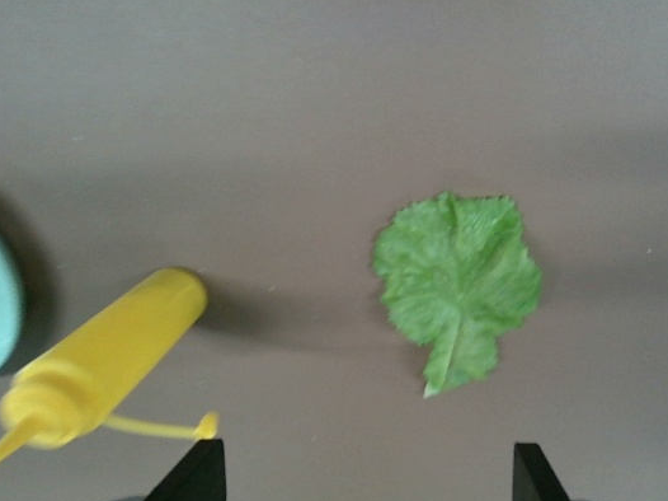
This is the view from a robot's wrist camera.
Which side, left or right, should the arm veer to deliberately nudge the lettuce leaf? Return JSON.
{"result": "right"}
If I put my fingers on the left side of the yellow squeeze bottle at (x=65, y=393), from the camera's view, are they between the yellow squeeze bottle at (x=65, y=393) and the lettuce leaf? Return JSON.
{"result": "no"}
